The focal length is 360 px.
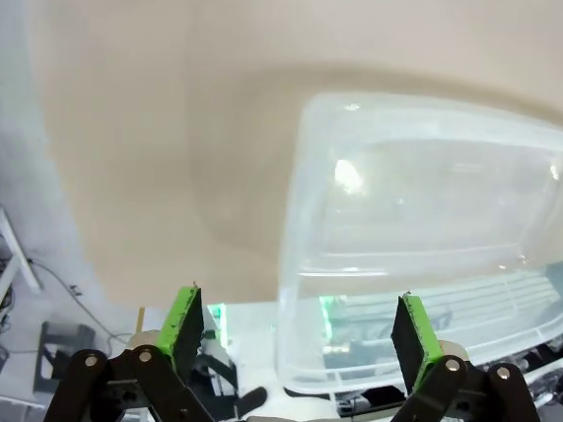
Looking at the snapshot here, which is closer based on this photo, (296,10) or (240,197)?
(296,10)

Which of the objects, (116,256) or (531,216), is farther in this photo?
(531,216)

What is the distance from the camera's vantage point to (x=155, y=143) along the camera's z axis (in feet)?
0.746

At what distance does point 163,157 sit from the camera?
0.768 ft

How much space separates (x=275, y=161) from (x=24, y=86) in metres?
1.180

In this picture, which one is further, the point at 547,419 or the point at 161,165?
the point at 547,419

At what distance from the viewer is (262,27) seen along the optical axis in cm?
19.2

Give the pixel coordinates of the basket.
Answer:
[300, 196]

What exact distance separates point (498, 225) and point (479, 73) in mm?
165

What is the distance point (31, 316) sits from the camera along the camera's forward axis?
158.8 centimetres

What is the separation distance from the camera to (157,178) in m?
0.243

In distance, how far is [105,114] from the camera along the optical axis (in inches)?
8.26

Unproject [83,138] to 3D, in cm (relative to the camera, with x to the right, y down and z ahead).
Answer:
(-13.7, -5.0, 21.7)

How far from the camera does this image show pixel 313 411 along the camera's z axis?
0.337 meters

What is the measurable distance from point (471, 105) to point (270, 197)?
0.557 ft

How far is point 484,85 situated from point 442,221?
127mm

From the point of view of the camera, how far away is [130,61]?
193mm

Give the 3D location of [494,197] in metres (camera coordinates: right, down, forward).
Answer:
(0.199, -0.013, 0.293)
